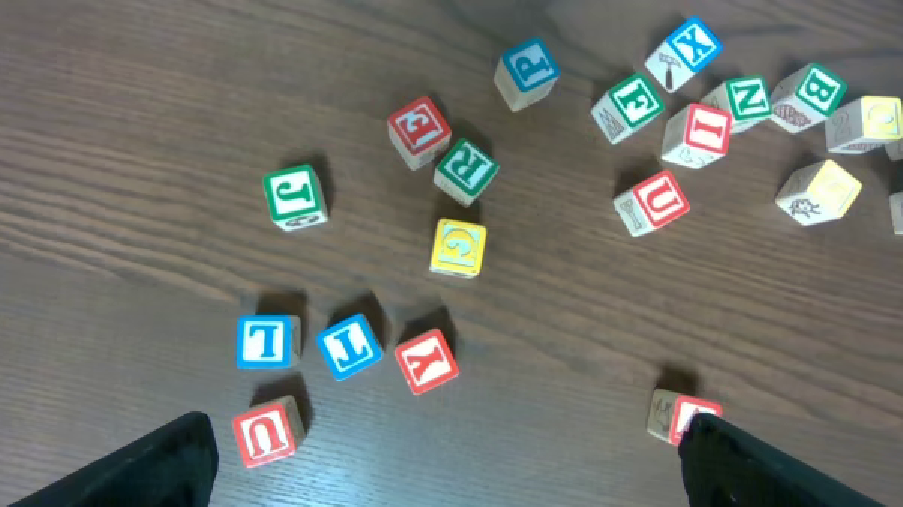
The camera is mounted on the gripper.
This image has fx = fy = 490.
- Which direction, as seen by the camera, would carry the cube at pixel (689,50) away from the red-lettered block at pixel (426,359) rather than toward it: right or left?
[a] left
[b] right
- b
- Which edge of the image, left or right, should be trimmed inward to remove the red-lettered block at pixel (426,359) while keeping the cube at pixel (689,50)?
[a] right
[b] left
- b
